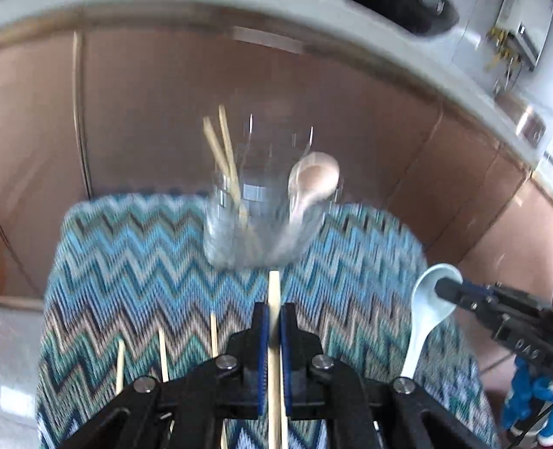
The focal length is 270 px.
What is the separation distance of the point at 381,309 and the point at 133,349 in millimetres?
325

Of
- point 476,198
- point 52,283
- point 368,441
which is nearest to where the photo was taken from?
point 368,441

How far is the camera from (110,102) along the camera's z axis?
26.7 cm

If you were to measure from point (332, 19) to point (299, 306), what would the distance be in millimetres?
363

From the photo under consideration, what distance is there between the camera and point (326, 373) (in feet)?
0.23

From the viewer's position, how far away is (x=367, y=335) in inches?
12.21

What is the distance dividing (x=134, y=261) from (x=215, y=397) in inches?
11.13

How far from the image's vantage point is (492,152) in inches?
18.88

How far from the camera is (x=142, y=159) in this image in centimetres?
34.1

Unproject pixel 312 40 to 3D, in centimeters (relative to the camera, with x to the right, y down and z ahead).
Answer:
(4.5, -23.2, 27.2)

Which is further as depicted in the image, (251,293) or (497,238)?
(497,238)

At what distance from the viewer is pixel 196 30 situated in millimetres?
236

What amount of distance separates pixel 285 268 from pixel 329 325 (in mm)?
98

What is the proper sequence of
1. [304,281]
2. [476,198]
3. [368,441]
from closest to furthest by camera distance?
[368,441] < [304,281] < [476,198]

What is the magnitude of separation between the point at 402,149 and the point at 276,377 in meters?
0.45

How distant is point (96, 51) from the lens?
8.34 inches

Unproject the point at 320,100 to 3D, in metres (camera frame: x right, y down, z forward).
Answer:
(0.061, -0.174, 0.340)

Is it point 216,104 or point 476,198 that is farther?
point 476,198

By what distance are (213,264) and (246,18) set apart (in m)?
0.30

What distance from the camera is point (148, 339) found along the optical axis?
233 millimetres

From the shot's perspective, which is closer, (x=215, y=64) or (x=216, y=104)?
(x=215, y=64)

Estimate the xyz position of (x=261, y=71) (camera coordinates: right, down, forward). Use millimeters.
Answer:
(-19, -193, 294)

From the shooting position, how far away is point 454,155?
1.533ft
